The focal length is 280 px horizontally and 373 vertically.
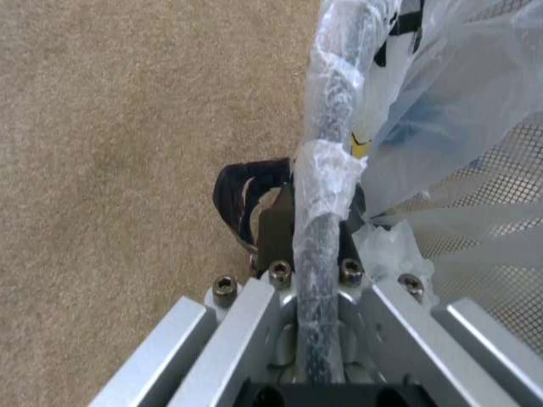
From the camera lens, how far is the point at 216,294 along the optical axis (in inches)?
3.70

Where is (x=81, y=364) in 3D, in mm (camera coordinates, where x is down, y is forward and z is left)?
(120, 272, 190)

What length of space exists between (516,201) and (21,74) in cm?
50.2

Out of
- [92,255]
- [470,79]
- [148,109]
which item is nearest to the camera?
[470,79]

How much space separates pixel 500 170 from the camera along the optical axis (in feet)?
0.67

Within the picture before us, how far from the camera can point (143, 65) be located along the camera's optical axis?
35.8 centimetres

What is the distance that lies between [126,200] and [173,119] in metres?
0.10

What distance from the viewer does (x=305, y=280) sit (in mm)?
93

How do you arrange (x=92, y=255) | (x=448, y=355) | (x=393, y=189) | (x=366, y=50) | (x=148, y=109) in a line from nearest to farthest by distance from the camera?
(x=448, y=355) → (x=366, y=50) → (x=393, y=189) → (x=92, y=255) → (x=148, y=109)

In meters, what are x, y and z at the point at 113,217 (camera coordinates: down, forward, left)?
(0.010, 0.307, 0.177)

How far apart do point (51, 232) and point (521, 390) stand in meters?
0.37

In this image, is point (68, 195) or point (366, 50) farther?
point (68, 195)

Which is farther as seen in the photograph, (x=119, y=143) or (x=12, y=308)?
(x=119, y=143)

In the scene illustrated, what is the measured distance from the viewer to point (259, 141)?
38.2cm

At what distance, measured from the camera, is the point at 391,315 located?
78 millimetres

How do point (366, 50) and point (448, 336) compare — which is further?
point (366, 50)

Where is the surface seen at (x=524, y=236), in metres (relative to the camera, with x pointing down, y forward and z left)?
(0.017, 0.200, -0.187)

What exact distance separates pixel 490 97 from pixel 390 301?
0.498 feet

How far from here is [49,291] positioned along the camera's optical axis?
0.28 meters

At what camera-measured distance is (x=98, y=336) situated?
279mm

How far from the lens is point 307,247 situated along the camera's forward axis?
94 mm

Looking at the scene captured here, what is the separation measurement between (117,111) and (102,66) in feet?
0.17

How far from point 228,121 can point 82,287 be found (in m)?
0.22
